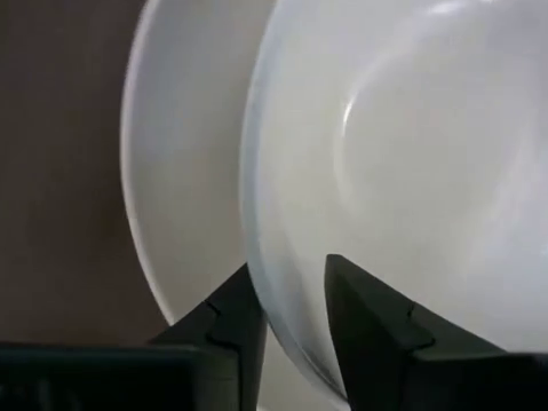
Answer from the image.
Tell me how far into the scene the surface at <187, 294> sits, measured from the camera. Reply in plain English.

The camera's distance to the surface at <187, 294> comes out to 138 millimeters.

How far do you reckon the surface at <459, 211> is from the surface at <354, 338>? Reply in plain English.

The distance from the surface at <459, 211> to the surface at <354, 338> is 103 millimeters.

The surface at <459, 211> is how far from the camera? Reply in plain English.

Measured from the camera, the surface at <459, 211> is 162 millimeters away.

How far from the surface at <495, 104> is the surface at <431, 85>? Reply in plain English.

Measured in 3D, the distance from the surface at <431, 85> to the surface at <495, 104> is 29 millimeters.

